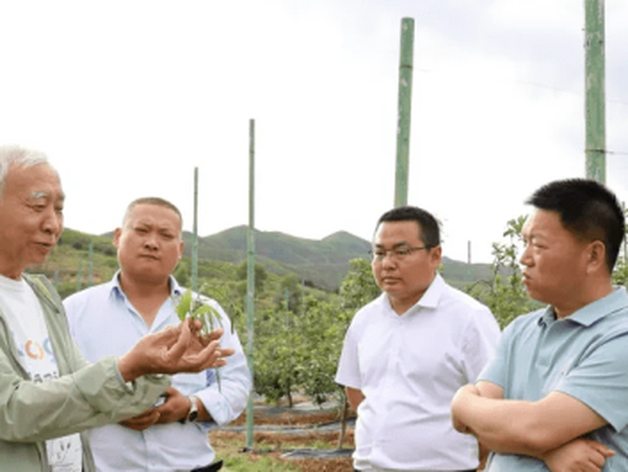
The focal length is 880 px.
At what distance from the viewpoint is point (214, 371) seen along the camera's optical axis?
10.9 feet

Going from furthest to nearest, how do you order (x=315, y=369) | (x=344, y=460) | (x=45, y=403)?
(x=315, y=369), (x=344, y=460), (x=45, y=403)

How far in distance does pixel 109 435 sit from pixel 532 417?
1.60m

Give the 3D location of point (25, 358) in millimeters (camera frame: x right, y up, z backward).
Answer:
(-735, -320, -2356)

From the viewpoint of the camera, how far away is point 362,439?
322 cm

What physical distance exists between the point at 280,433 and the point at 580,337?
46.8 ft

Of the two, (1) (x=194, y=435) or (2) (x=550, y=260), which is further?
(1) (x=194, y=435)

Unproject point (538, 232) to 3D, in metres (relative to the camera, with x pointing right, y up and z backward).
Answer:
(0.56, 0.01, -2.17)

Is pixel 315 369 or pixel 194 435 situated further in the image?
pixel 315 369

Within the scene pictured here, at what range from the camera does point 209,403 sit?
3.14m

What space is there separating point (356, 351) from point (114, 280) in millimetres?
993

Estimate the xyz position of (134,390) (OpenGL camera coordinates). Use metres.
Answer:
(-0.42, -0.36, -2.10)

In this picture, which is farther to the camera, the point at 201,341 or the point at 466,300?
the point at 466,300

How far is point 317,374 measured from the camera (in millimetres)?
15641

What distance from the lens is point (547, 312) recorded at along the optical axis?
2.31 meters

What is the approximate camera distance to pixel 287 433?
52.4ft

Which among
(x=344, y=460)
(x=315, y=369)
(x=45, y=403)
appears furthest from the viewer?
(x=315, y=369)

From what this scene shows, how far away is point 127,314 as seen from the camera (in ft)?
10.7

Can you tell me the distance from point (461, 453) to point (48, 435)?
5.05 ft

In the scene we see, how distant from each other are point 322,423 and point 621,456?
15952 mm

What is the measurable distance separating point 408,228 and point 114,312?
43.7 inches

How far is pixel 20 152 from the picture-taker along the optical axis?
2326mm

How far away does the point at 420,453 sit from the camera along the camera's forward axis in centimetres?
305
